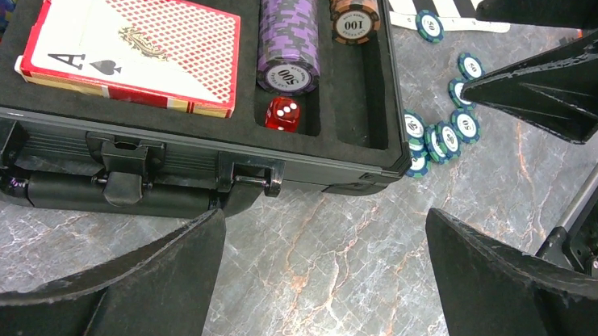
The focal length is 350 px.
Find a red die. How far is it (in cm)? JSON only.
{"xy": [282, 116], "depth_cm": 21.0}
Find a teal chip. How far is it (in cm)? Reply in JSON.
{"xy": [463, 120], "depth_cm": 36.8}
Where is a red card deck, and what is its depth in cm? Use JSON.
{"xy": [123, 44], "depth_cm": 16.9}
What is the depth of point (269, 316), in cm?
22.9
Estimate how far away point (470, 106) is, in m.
0.381
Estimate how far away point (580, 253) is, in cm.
37.8
